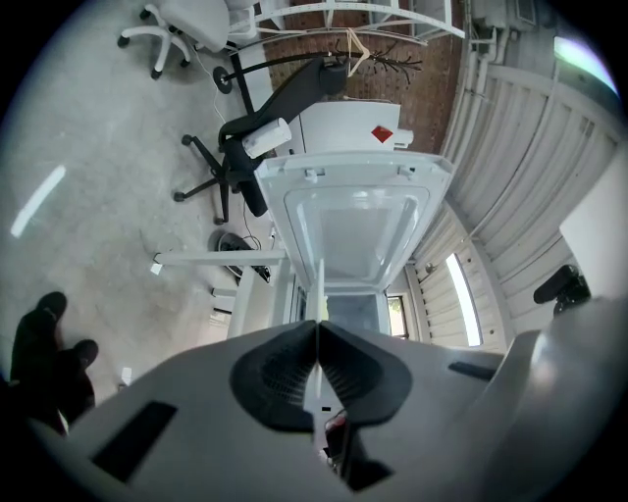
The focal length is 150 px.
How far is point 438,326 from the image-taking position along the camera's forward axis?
1.82 metres

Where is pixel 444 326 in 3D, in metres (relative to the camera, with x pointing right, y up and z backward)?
(1.963, -1.224, -1.667)

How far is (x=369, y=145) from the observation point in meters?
1.08

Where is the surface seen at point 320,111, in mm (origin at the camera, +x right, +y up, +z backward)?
(30, 1030, -882)

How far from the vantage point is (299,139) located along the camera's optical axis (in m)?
1.08

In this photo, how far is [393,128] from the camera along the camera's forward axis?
92.6 centimetres

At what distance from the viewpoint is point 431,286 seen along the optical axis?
2145mm

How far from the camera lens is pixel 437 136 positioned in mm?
1275

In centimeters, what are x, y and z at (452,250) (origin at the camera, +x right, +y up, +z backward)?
(197.8, -4.9, -169.5)

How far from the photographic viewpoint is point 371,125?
3.060 ft

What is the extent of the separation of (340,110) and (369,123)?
0.824 feet

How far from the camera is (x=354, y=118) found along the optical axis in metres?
0.91

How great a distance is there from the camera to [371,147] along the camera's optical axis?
1.09 meters
